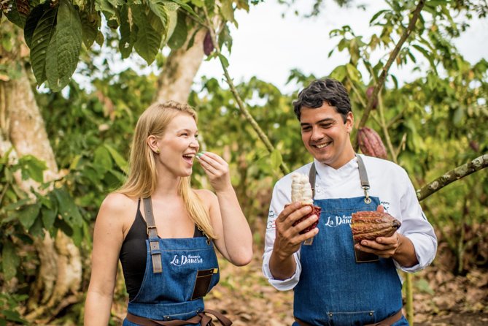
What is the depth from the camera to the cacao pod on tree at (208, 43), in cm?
274.1
